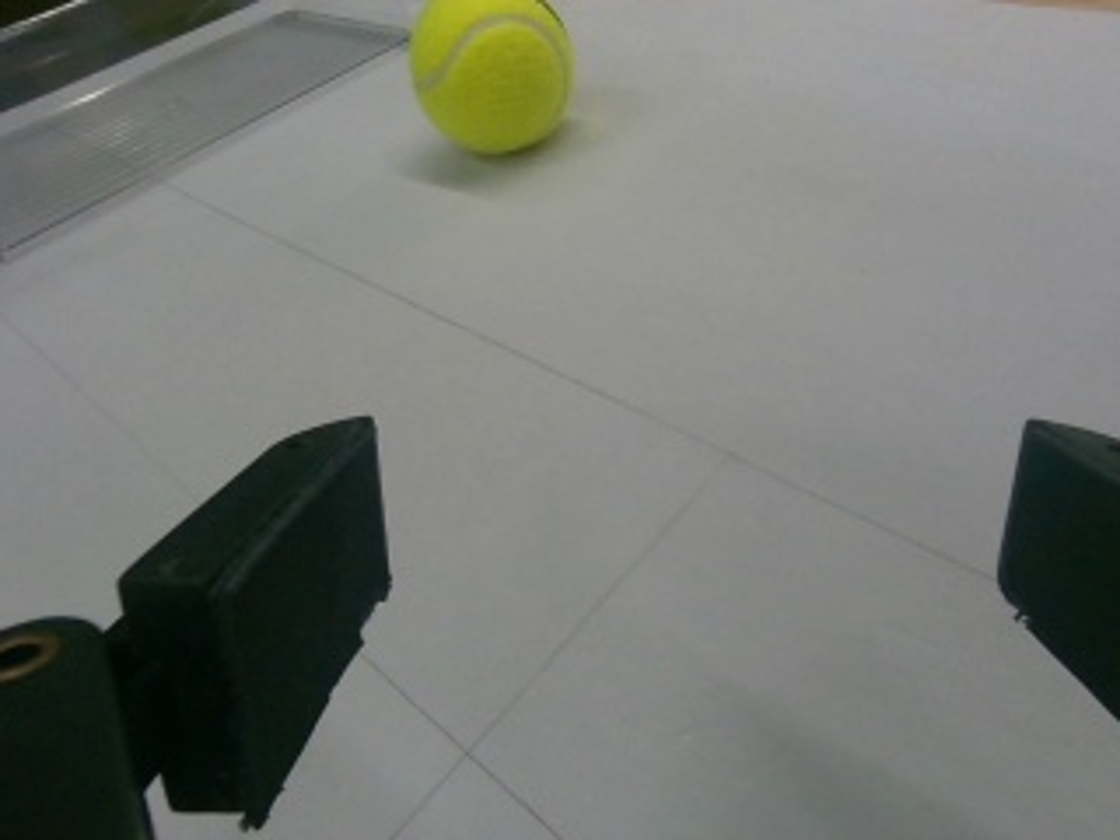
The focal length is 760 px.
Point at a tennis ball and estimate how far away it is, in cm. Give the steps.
Location: (491, 43)
Edges: (414, 77), (568, 77)
Size in pixels = 568 - 414 = 154 px
Actual size ≈ 6.0 cm
Distance from the camera = focal length · actual size / size in pixels = 760 · 6.0 / 154 = 29.6 cm
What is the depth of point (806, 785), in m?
0.140
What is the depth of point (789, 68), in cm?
34.9
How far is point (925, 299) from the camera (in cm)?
22.7
